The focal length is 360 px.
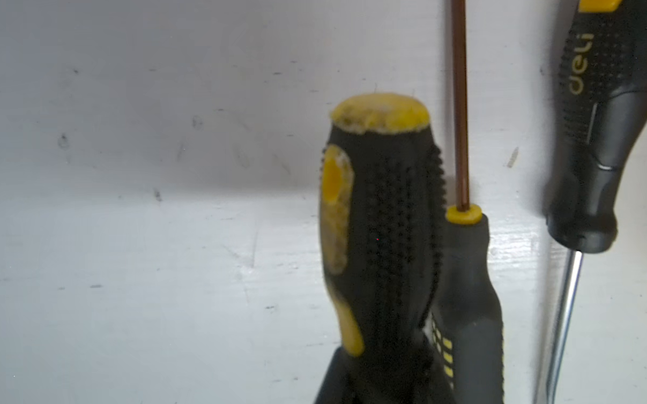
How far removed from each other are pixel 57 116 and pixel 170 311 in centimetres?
7.6

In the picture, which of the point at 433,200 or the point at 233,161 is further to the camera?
the point at 233,161

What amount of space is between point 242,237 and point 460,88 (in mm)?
95

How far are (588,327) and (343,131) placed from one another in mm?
164

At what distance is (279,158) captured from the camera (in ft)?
0.435

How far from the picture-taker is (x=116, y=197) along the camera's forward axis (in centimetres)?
14.1

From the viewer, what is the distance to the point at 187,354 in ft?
0.538

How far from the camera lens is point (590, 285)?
14.7cm

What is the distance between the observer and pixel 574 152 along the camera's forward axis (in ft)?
0.364

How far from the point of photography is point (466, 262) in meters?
0.125

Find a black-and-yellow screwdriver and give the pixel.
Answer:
(381, 241)

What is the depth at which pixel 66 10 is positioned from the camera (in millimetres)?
119

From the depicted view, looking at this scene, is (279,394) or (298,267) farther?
(279,394)

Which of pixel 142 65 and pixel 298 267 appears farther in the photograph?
pixel 298 267

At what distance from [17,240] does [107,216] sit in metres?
0.032

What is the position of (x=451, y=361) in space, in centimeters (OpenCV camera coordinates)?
(4.8, 5.5, 13.5)

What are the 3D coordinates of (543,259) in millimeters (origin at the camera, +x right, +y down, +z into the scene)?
(93, 23, 143)

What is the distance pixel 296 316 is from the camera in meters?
0.157
